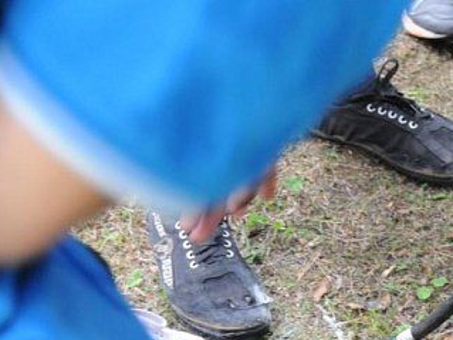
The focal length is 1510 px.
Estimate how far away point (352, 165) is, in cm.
194.5
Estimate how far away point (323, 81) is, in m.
0.937
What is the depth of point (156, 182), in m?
0.918
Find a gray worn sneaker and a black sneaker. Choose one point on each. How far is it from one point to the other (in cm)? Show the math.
Gray worn sneaker: at (209, 282), depth ≈ 174.8 cm
Black sneaker: at (405, 134), depth ≈ 190.6 cm
Offset across the image ≈ 29.4 cm
Depth offset = 190.6 − 174.8 = 15.8 cm
Distance = √(offset across the image² + depth offset²) = √(29.4² + 15.8²) = 33.4 cm
